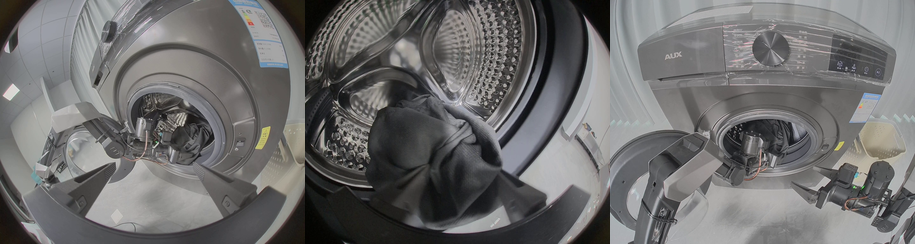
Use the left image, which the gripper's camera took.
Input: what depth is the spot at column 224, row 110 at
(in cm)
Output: 11.2 centimeters, roughly.
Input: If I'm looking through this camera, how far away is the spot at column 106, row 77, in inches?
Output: About 9.3 inches.
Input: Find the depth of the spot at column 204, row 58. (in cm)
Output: It's 8.6 centimeters away.
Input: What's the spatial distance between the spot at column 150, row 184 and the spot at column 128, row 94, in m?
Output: Just about 0.671 meters.
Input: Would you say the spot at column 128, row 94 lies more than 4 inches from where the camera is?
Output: Yes.
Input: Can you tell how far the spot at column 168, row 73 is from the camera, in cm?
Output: It's about 13.9 centimeters away.
